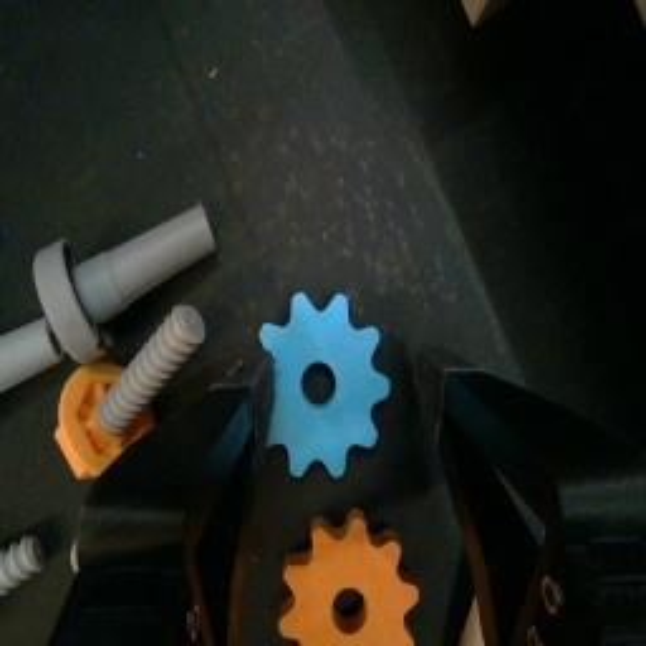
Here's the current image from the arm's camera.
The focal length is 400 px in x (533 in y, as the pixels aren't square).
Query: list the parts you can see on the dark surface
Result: There's a blue gear, an orange gear, a grey shaft with a collar, an orange nut and grey threaded screws.
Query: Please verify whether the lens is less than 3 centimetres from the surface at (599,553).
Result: Nope.
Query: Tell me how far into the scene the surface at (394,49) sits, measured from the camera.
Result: 15.2 centimetres.
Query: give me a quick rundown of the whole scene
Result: Two black gripper fingers reach in from the bottom of the view, with a blue gear between their tips and an orange gear nearer the bottom edge. On the left are a grey shaft with a ring around it, a grey threaded screw with an orange nut, and part of another threaded piece. Everything sits on a dark, scuffed surface.
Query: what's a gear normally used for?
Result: transmitting rotation between shafts
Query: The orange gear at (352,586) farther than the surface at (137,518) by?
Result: 7.7 centimetres.
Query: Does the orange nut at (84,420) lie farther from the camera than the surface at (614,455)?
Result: Yep.
